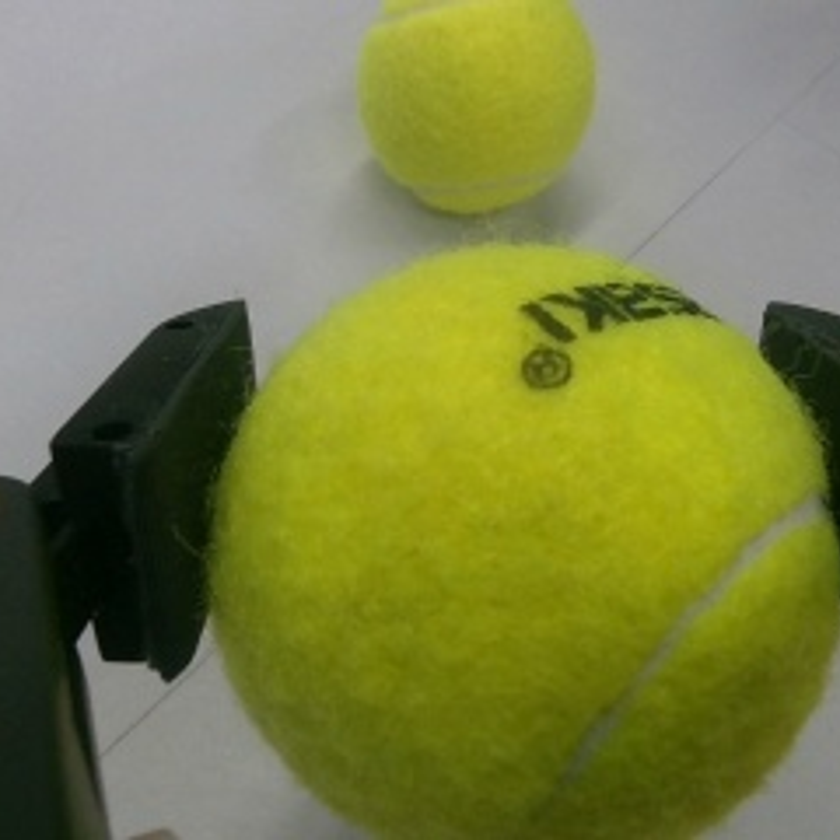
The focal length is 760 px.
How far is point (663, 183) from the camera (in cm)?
25.2
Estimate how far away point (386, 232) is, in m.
0.233
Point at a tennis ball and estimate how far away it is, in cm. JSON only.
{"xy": [523, 561], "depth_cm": 6.7}
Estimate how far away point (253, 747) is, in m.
0.163
